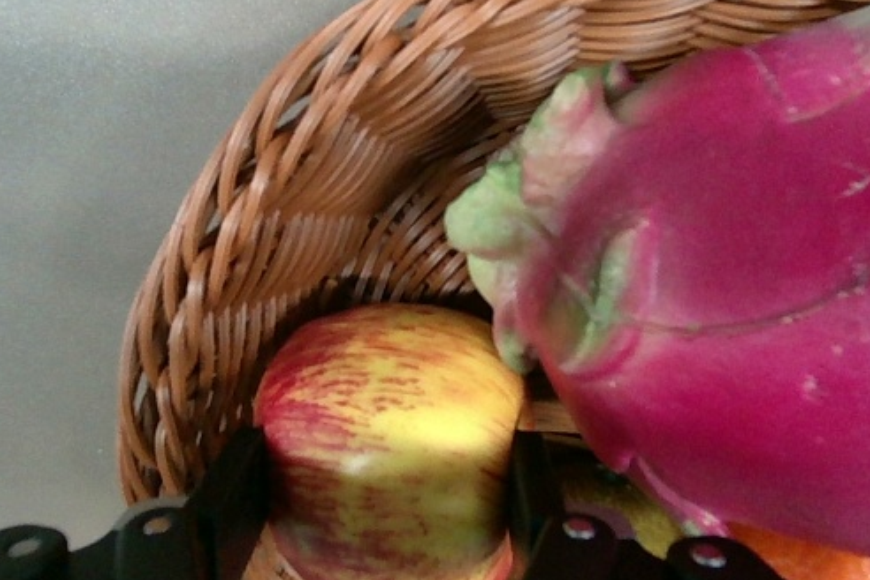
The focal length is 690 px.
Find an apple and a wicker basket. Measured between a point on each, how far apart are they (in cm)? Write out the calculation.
Apple: pixel (389, 446), depth ≈ 12.5 cm
Wicker basket: pixel (319, 154), depth ≈ 13.6 cm
Offset across the image ≈ 5.6 cm
Depth offset = 13.6 - 12.5 = 1.1 cm
Distance = √(offset across the image² + depth offset²) = √(5.6² + 1.1²) = 5.7 cm
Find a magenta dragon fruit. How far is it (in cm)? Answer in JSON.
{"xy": [778, 278], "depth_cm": 10.0}
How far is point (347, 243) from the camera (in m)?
0.172
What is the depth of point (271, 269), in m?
0.151
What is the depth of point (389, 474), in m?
0.125
